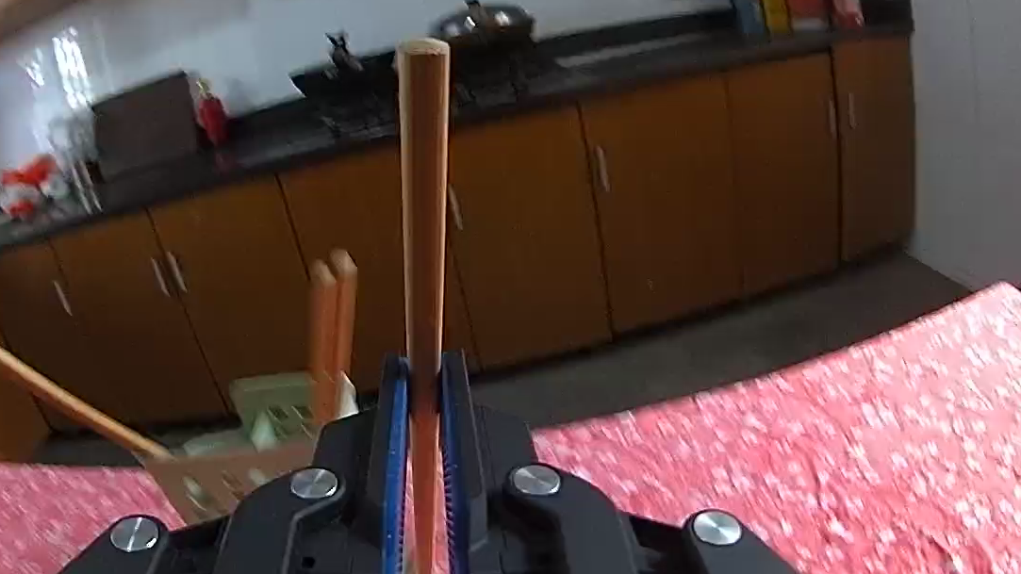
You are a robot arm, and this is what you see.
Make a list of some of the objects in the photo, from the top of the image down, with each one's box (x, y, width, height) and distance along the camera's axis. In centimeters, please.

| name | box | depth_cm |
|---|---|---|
| wooden cabinet | [833, 38, 82, 222] | 131.8 |
| wooden cabinet | [727, 55, 112, 240] | 136.6 |
| wooden cabinet | [582, 75, 160, 257] | 140.8 |
| wooden cabinet | [450, 107, 160, 261] | 147.2 |
| wooden cabinet | [280, 145, 195, 245] | 144.0 |
| wooden cabinet | [152, 177, 156, 213] | 148.9 |
| wooden cabinet | [53, 212, 171, 212] | 150.4 |

